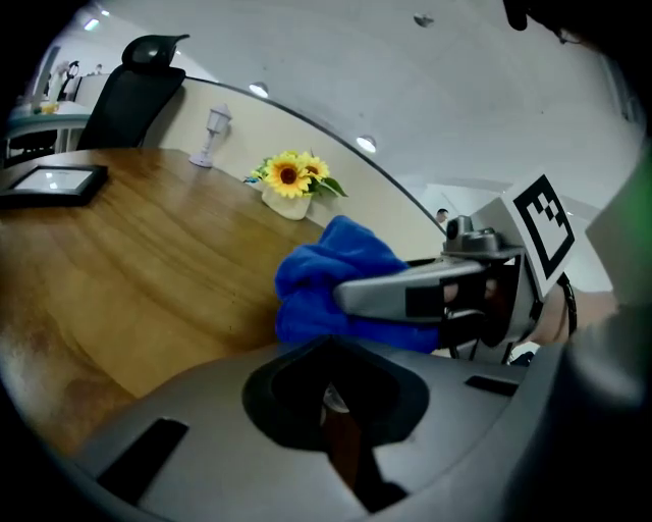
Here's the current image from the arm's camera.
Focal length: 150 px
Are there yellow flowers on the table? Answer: Yes, in a pale pot.
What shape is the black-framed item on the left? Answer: It is flat and rectangular.
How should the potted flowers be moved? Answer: Grip the pot gently and keep it upright so the petals aren't crushed.
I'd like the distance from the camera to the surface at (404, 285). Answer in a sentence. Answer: From the viewpoint of this photo, the surface at (404, 285) is 8.5 centimetres away.
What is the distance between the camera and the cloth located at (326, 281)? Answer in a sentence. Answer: The estimated depth of the cloth located at (326, 281) from the camera is 10.7 centimetres.
